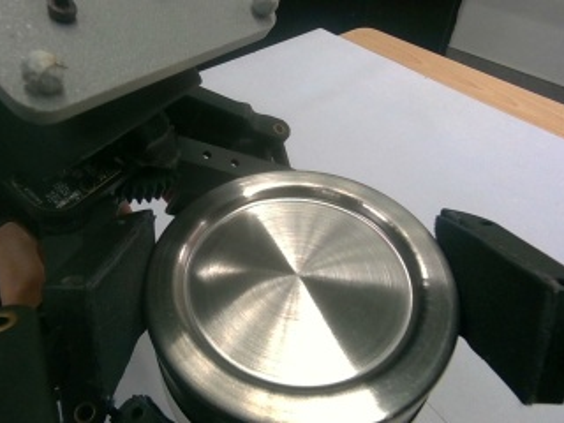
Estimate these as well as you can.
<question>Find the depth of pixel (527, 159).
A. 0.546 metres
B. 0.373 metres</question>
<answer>B. 0.373 metres</answer>
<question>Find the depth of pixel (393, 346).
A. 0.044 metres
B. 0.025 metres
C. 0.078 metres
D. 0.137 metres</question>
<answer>C. 0.078 metres</answer>
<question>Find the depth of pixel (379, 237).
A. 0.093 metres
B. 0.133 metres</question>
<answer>A. 0.093 metres</answer>
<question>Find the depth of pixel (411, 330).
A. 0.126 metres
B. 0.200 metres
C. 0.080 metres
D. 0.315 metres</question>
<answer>C. 0.080 metres</answer>
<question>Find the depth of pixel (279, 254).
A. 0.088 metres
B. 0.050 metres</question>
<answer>A. 0.088 metres</answer>
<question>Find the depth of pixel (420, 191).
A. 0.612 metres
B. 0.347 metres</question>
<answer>B. 0.347 metres</answer>
